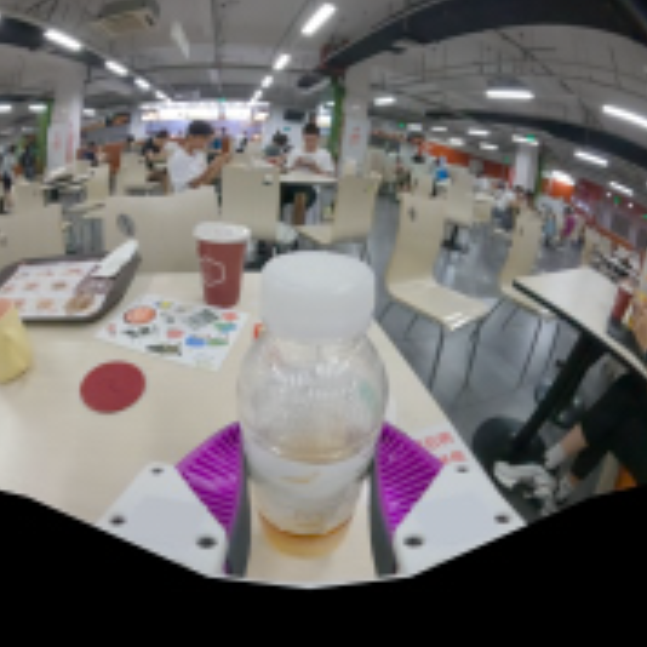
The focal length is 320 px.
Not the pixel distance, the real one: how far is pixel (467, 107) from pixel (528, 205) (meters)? around 3.54 meters
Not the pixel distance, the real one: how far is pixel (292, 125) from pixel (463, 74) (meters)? around 4.45 meters
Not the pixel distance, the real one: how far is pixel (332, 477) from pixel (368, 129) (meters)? around 7.75 meters
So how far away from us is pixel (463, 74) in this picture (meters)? around 4.52 meters
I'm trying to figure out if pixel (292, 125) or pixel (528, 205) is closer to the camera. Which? pixel (528, 205)
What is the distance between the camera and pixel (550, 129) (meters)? around 4.63 meters
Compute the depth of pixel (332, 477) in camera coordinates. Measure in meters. around 0.11 meters
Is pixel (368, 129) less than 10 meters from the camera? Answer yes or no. yes
